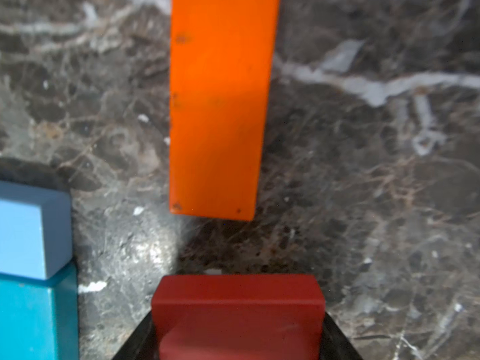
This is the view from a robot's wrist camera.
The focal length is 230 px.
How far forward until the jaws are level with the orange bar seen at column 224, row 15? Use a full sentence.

The remaining forward travel before the fingers are even with the orange bar seen at column 224, row 15 is 1.4 cm.

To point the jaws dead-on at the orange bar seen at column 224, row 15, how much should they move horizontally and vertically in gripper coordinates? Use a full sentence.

To line the gripper up with the orange bar seen at column 224, row 15 in its own frame, it should move 0.4 cm left and 10.0 cm up.

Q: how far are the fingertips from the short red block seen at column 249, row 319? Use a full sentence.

The distance from the fingertips to the short red block seen at column 249, row 319 is 1.9 cm.

